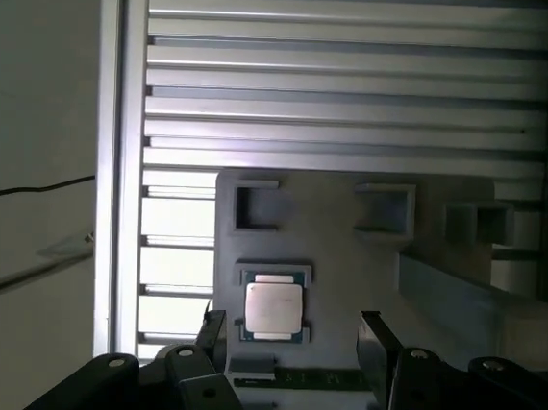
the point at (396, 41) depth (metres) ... 0.299
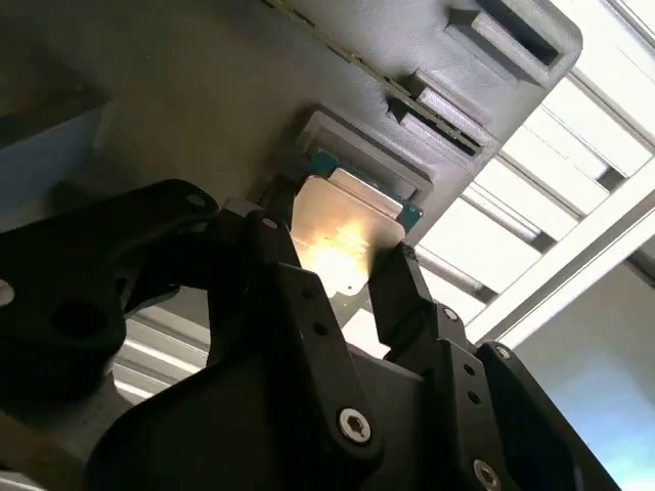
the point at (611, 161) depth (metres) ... 0.180
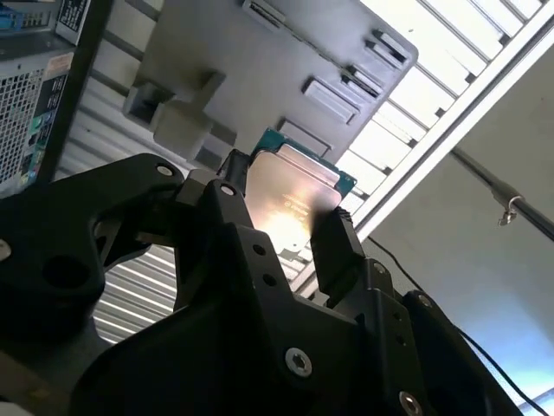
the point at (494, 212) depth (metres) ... 1.402
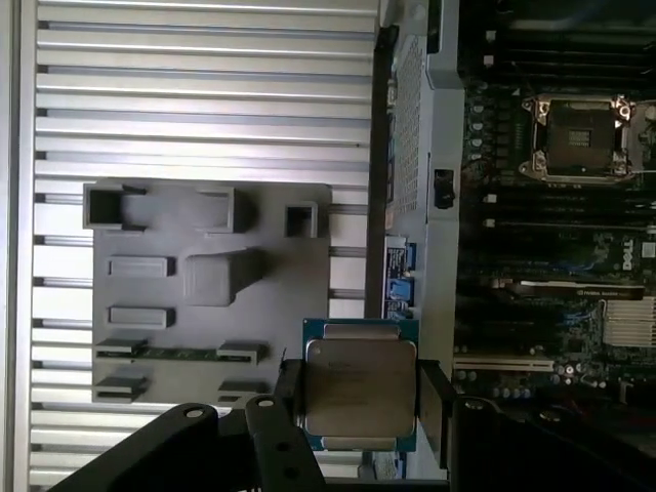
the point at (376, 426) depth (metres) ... 0.157
